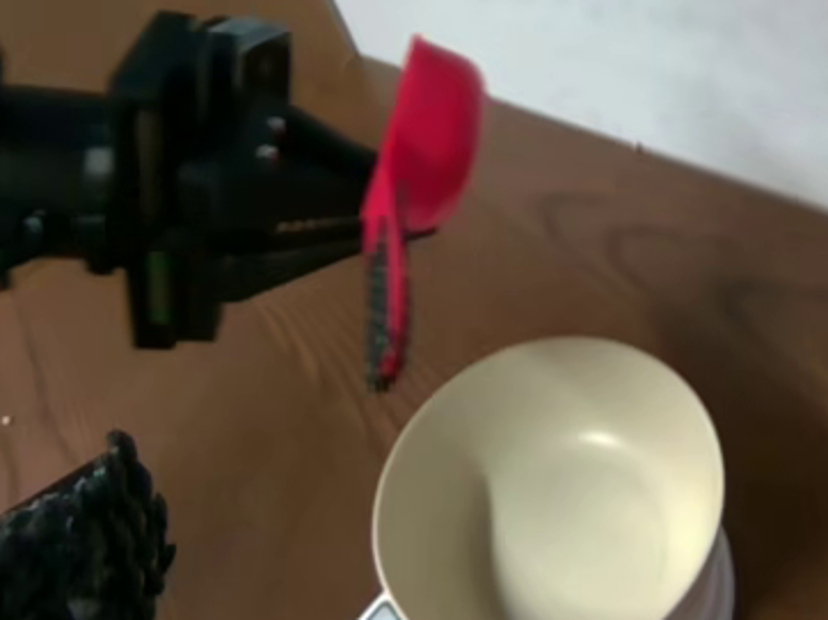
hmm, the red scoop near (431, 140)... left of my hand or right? left
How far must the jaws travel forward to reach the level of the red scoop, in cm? 13.5cm
